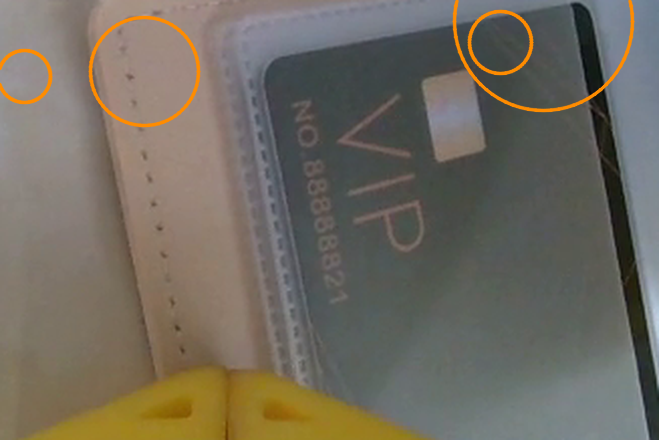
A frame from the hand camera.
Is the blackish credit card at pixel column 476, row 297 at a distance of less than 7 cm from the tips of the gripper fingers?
Yes.
